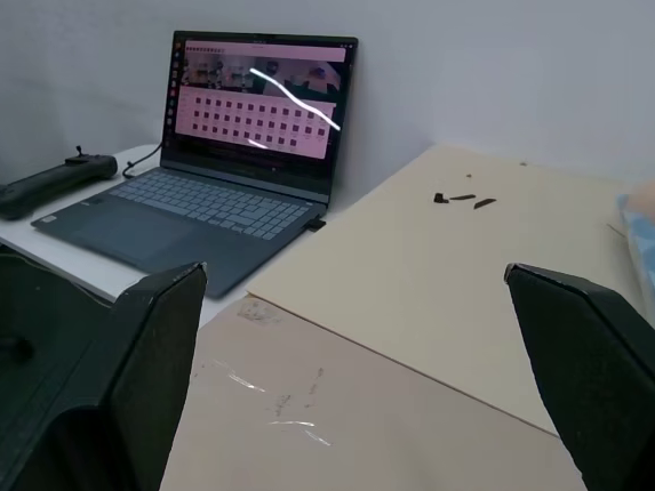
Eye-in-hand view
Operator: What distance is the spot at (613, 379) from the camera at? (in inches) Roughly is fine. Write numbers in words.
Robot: three inches
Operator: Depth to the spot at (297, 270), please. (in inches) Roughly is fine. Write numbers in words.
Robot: fifteen inches
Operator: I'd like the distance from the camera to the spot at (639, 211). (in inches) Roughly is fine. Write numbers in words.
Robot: fifteen inches
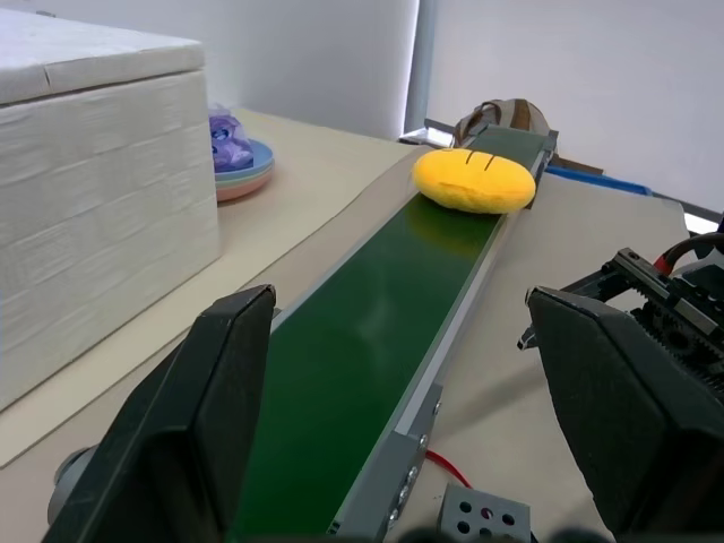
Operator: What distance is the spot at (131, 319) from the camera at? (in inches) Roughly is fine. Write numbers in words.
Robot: thirteen inches
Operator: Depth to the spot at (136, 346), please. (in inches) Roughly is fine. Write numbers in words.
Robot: twelve inches
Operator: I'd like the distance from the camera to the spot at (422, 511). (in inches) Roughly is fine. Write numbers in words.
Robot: nine inches
